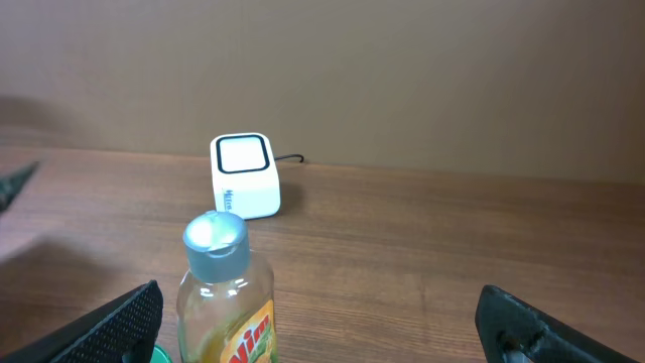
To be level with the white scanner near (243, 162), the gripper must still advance 0.364 m.
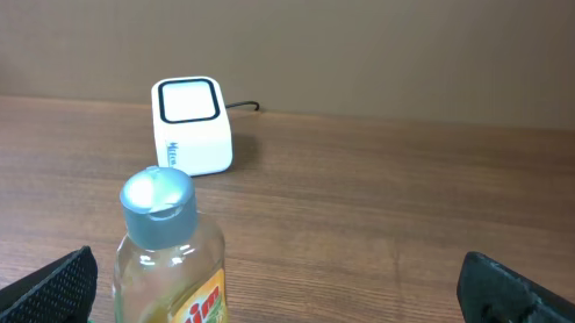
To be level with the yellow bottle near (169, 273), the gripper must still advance 0.050 m.
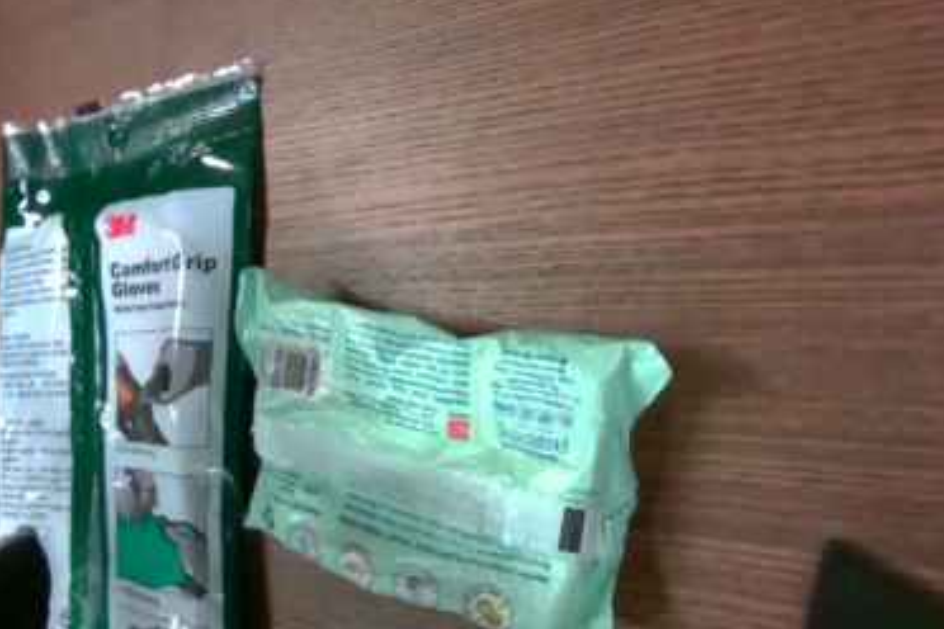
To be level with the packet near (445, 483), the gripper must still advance 0.093 m.
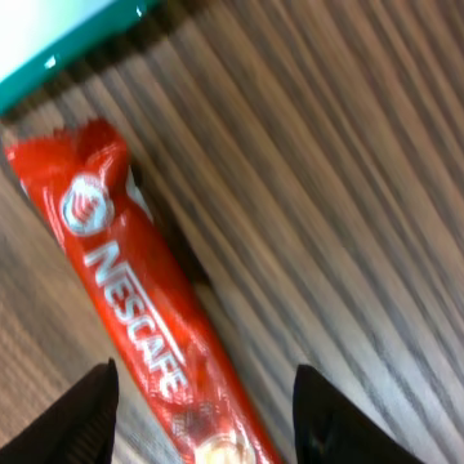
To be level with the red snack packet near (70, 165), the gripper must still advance 0.031 m.
